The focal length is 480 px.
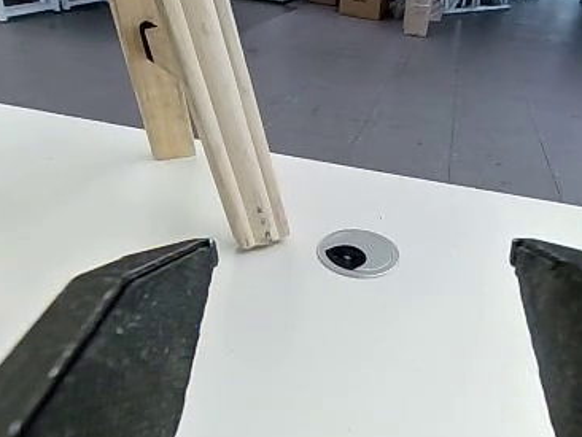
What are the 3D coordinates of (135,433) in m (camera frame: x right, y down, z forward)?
(-0.022, 0.031, 0.073)

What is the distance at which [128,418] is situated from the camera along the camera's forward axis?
71 mm

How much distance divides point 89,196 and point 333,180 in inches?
7.43

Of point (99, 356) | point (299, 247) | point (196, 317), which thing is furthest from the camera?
point (299, 247)

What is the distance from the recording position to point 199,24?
0.891 ft

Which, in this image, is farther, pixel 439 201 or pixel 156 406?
pixel 439 201

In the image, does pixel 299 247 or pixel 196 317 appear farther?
pixel 299 247

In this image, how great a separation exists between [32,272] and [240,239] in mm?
122

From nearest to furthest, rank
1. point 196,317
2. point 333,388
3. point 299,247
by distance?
point 196,317 < point 333,388 < point 299,247

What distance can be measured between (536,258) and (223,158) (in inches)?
9.20

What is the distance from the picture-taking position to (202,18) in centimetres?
27.2

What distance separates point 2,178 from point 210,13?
242 mm

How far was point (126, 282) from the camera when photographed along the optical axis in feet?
0.249

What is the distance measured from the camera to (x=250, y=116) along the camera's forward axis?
0.992 ft

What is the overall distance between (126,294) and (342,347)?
20.5cm

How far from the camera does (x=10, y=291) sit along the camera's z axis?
0.305 meters

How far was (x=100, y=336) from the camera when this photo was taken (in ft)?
0.221

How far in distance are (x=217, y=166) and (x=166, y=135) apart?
0.506 feet

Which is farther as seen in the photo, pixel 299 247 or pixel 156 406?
pixel 299 247

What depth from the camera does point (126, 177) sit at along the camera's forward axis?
0.421 meters

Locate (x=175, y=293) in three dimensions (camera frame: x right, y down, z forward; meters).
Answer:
(-0.020, 0.013, 0.088)

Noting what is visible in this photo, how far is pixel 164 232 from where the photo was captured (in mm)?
354

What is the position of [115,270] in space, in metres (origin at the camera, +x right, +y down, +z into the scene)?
(-0.026, 0.008, 0.079)
